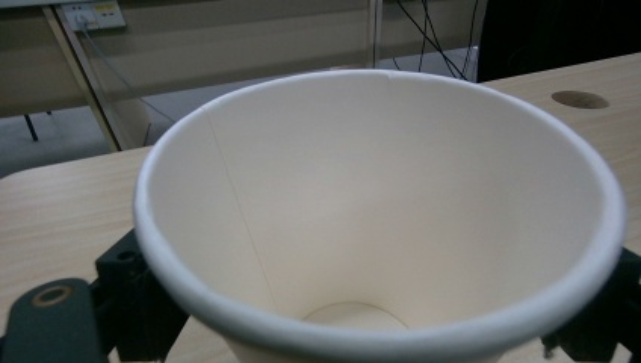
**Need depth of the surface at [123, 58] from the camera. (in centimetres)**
Around 124.1 centimetres.

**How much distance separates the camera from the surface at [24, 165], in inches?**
That's 63.8 inches.

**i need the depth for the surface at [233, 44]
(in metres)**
1.351 metres or so.

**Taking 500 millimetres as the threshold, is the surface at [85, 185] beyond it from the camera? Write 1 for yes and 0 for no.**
0

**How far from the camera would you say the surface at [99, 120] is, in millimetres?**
The surface at [99, 120] sits about 1305 millimetres away.

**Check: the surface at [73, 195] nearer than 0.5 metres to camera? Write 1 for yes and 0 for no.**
1

